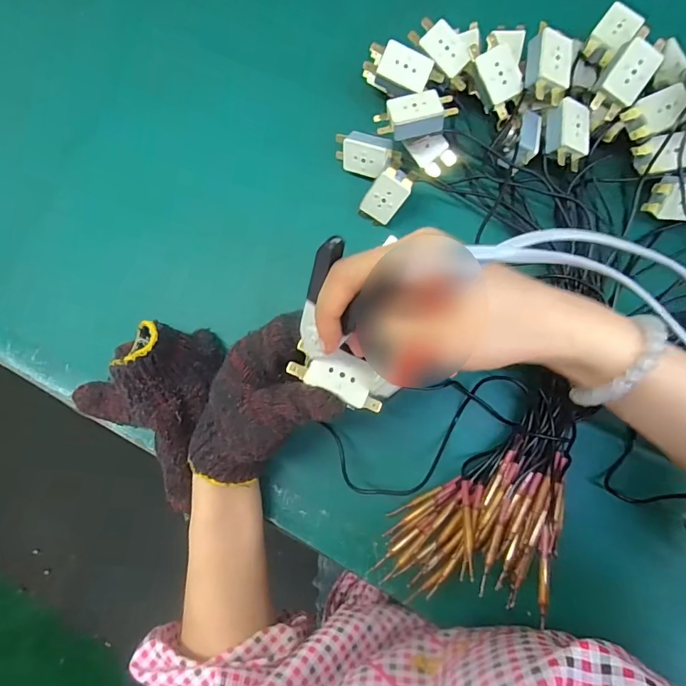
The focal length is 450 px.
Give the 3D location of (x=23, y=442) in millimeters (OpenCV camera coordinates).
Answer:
(-752, 235, 1056)

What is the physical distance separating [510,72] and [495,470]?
298 mm

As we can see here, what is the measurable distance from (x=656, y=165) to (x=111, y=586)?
1.400 m

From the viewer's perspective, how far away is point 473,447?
13.73 inches

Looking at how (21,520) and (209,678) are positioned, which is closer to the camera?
(209,678)

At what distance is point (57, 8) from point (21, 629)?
4.371ft

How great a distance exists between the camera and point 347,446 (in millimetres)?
367

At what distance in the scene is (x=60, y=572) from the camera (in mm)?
1127

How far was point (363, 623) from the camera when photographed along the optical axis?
318 millimetres

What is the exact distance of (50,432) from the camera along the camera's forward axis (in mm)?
1084

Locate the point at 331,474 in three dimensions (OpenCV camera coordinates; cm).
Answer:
(-0.9, 10.6, 36.1)

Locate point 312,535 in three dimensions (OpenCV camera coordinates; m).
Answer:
(-0.024, 0.152, 0.354)

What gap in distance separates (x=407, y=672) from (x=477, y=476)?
0.132 meters

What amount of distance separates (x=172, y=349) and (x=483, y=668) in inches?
11.03

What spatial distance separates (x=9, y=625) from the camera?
110.0 centimetres

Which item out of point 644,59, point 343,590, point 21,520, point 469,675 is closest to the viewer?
point 469,675

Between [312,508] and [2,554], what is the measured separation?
3.786 feet

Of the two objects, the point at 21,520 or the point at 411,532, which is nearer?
the point at 411,532

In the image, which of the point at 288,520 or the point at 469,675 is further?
the point at 288,520

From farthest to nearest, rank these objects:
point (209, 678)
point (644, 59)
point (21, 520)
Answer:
point (21, 520) → point (644, 59) → point (209, 678)

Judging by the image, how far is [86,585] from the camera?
1138mm

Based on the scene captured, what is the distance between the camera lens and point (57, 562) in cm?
112.6

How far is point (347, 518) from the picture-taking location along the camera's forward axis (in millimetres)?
355
